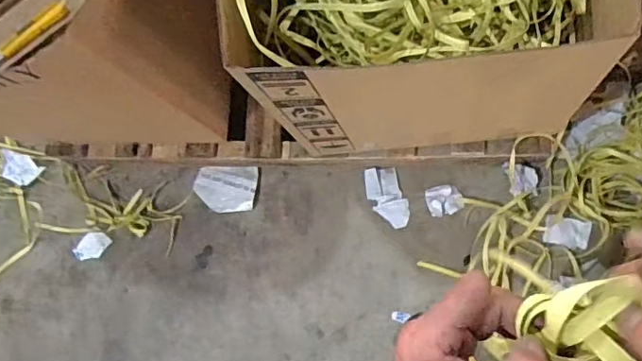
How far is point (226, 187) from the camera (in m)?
1.40
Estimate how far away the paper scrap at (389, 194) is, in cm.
139.4
